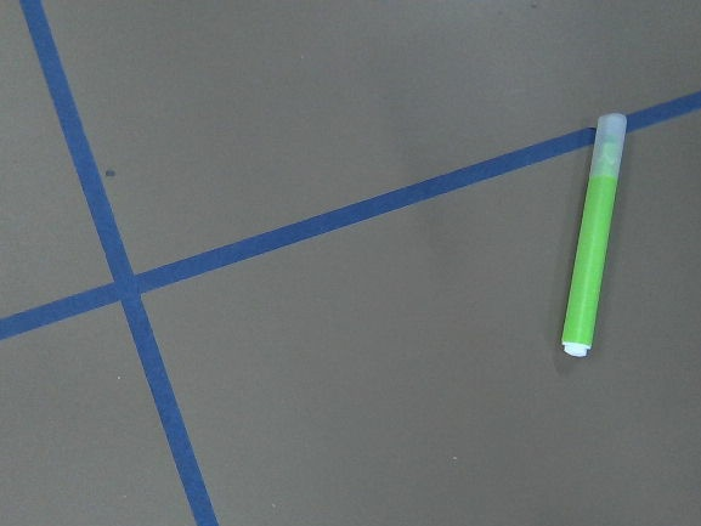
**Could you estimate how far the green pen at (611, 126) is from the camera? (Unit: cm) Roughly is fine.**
31 centimeters

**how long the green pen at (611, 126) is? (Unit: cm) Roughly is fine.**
14 centimeters

